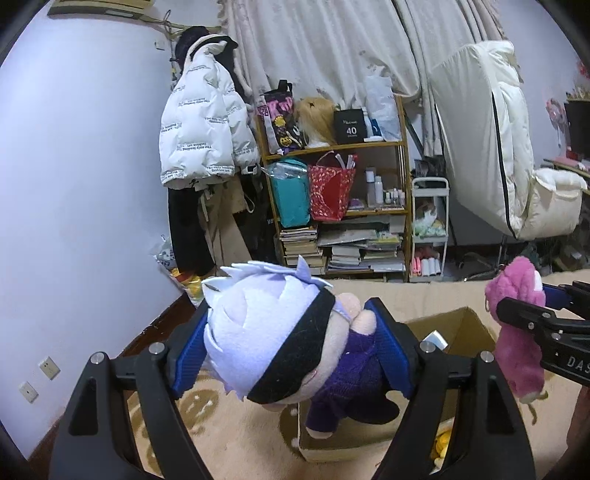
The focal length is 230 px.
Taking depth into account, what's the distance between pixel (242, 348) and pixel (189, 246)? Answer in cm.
106.6
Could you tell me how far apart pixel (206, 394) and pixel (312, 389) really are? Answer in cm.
34.5
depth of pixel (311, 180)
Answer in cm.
100.7
